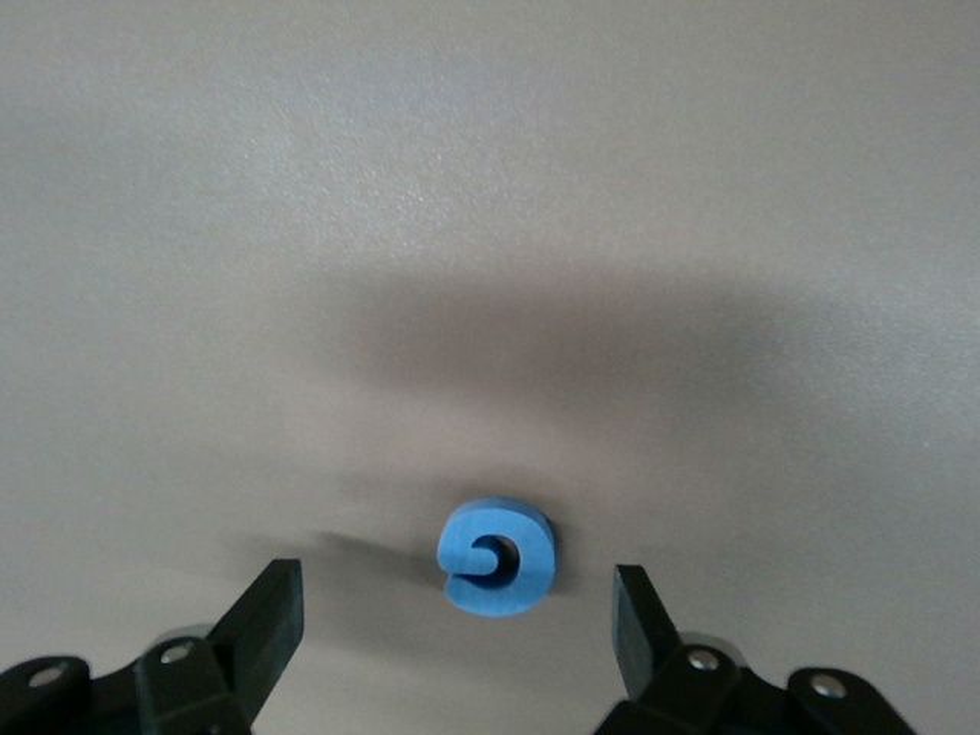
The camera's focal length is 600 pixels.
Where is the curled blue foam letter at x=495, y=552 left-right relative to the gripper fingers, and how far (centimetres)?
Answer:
right 1.0
